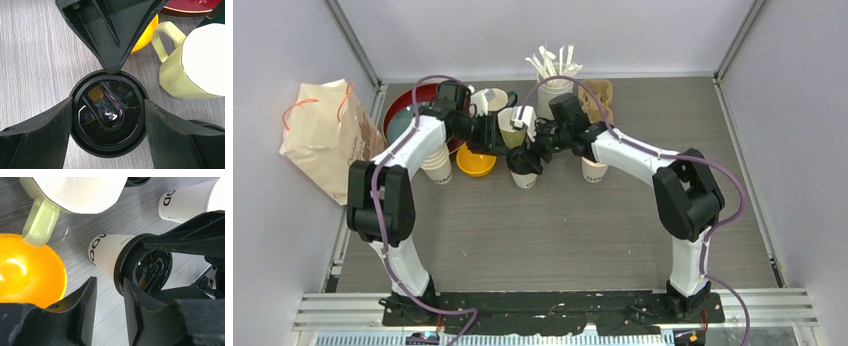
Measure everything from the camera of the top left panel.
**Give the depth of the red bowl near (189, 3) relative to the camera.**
29.4 cm.

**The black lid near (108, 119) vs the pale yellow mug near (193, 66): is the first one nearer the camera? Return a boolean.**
True

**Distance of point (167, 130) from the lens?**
Its depth is about 8.7 cm.

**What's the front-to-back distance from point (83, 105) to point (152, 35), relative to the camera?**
About 6.4 cm further away.

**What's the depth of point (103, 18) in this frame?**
The depth is 9.7 cm.

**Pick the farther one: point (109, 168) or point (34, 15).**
point (34, 15)

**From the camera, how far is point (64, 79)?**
Depth: 26.8 cm.

